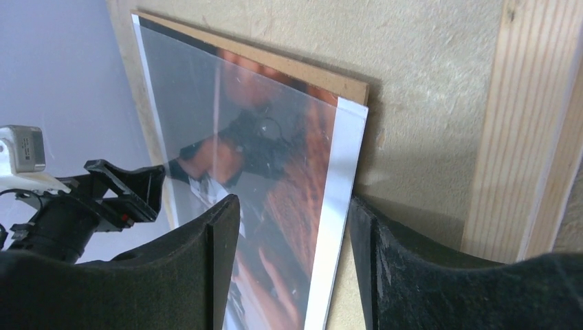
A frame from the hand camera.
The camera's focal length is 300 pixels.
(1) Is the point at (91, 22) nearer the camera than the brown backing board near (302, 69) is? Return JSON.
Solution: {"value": false}
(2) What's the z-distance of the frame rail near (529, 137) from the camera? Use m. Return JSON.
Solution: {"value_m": 0.09}
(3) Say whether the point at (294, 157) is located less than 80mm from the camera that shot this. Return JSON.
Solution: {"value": false}
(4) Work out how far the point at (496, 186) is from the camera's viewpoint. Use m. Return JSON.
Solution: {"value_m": 0.10}
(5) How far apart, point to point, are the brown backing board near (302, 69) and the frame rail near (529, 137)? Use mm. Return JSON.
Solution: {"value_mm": 95}
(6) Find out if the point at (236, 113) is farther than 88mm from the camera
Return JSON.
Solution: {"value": true}
